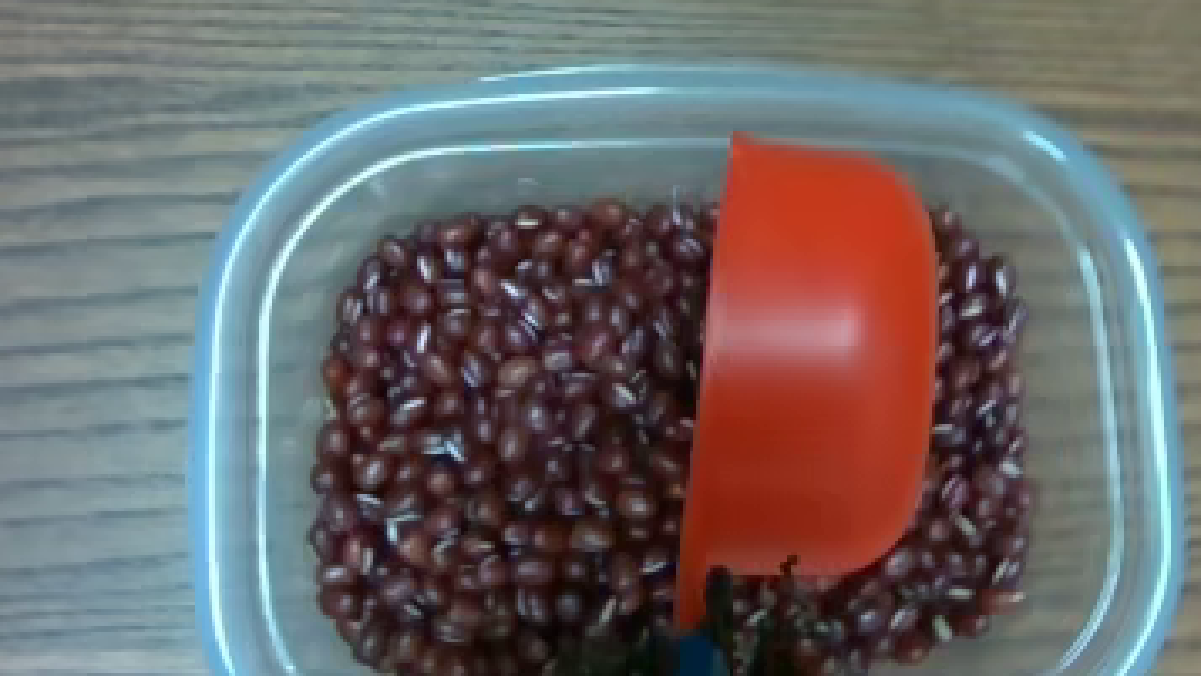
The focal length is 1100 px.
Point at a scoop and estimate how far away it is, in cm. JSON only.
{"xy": [819, 321], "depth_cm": 13.0}
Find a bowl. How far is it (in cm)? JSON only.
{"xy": [603, 132], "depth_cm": 18.3}
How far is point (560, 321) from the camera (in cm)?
20.3
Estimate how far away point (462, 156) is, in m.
0.181
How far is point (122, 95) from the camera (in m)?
0.235
